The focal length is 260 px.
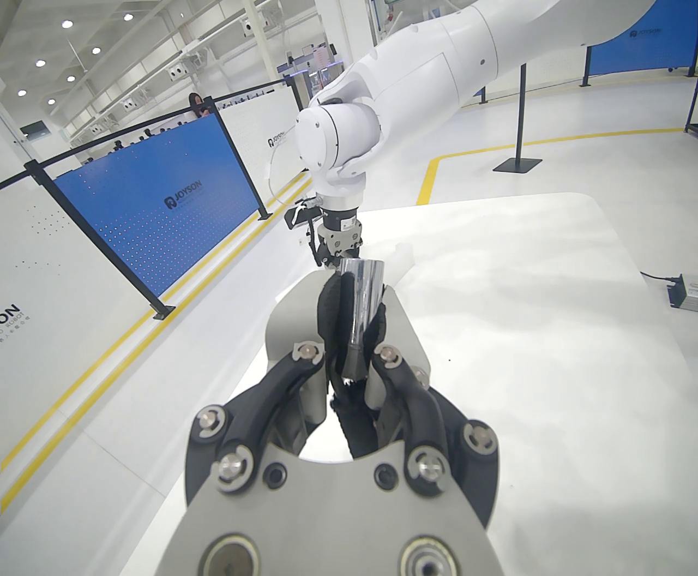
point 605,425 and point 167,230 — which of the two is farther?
point 167,230

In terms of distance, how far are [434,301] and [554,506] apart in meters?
0.300

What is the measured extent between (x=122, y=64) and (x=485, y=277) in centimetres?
648.6

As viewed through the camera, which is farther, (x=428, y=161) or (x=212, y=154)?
(x=428, y=161)

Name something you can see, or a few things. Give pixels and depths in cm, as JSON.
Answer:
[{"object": "lock", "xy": [362, 294], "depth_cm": 10.9}]

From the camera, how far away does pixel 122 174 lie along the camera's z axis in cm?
168.4

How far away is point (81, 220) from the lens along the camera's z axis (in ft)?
4.940

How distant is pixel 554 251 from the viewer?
17.76 inches

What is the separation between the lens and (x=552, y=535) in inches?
8.05

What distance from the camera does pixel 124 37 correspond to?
3616mm

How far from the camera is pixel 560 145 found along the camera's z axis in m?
2.169

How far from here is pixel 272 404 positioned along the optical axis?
76mm

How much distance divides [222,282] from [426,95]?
2058mm

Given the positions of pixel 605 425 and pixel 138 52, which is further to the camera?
pixel 138 52

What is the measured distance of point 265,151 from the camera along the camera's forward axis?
293.0cm

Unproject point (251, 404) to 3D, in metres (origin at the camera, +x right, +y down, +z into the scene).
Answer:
(-0.024, 0.033, 0.075)

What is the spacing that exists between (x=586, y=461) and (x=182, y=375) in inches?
63.30

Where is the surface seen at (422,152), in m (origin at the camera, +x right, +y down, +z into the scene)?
(1.061, -1.670, 3.058)
